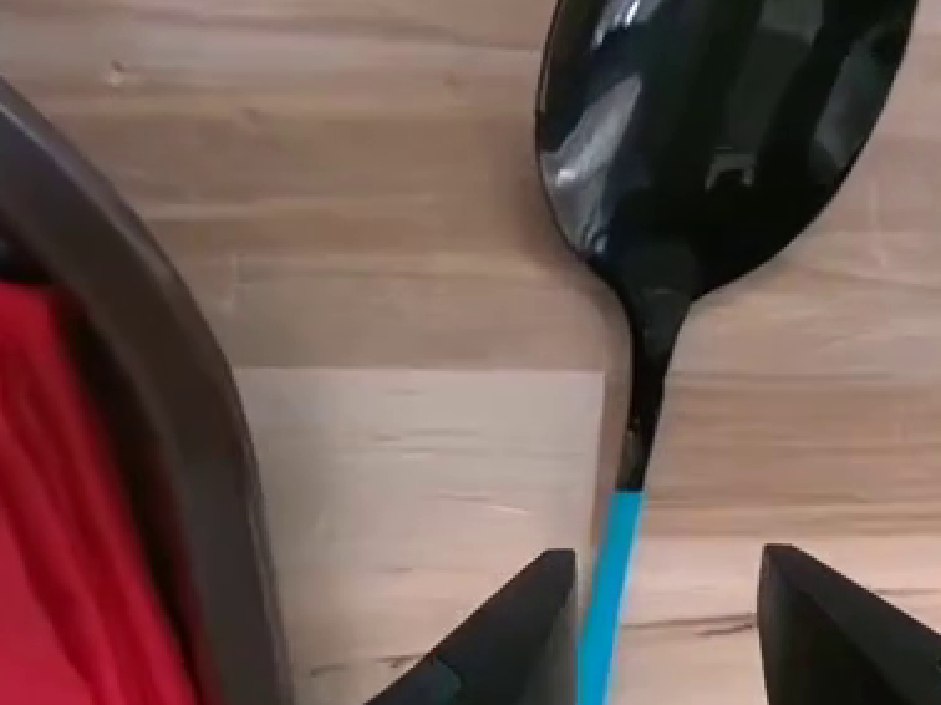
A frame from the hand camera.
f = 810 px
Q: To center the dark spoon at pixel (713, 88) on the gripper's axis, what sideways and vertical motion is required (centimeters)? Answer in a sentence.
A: It's 0.6 centimeters right and 6.2 centimeters up in the gripper's frame.
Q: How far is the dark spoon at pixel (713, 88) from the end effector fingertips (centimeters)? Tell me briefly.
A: The dark spoon at pixel (713, 88) is 6.3 centimeters away.
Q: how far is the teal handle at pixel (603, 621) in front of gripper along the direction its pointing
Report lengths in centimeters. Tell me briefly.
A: 3.3 centimeters along the approach axis.
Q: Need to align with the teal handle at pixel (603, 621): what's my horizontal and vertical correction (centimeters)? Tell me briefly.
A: The move is 0.6 centimeters left and 2.9 centimeters down.
